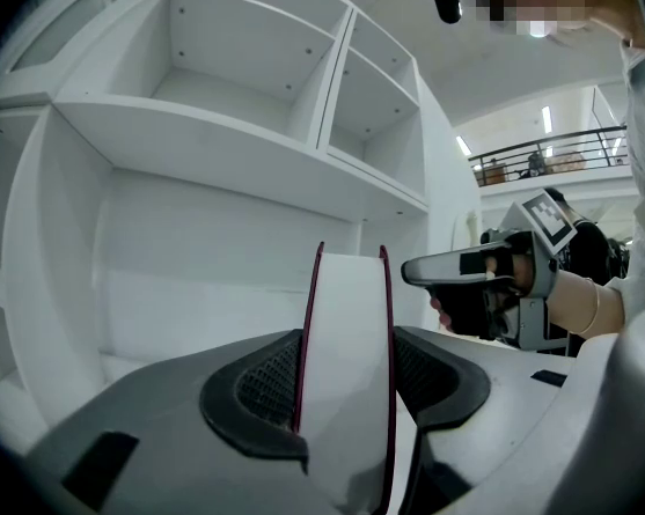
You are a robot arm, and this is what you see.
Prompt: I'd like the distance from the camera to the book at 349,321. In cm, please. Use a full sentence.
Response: The book at 349,321 is at a depth of 9.1 cm.

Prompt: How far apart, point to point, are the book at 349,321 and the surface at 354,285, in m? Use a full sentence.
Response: In the real scene, the book at 349,321 and the surface at 354,285 are separated by 0.021 m, point to point.

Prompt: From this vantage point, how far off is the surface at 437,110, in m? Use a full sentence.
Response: The surface at 437,110 lies at roughly 0.923 m from the camera.

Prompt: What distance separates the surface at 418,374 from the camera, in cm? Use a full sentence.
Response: The camera is separated from the surface at 418,374 by 6.3 cm.

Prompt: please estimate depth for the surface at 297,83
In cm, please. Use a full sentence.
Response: From the lens, the surface at 297,83 is about 34.0 cm away.

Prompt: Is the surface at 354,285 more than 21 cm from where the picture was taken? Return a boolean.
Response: False

